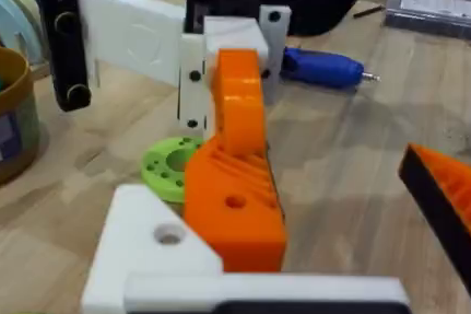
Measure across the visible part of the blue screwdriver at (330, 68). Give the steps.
True size: about 4.8 cm
Endpoints: (327, 87), (334, 53)
Apparent size = sqrt((334 - 327)^2 + (87 - 53)^2) = 35 px
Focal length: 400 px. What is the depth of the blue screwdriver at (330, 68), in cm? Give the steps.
Distance = focal length * true size / apparent size = 400 * 4.8 / 35 = 54.9 cm
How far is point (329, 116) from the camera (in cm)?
52.1
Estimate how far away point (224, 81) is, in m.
0.180
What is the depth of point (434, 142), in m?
0.483
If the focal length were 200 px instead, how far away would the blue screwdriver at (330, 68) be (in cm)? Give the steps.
Distance = focal length * true size / apparent size = 200 * 4.8 / 35 = 27.4 cm
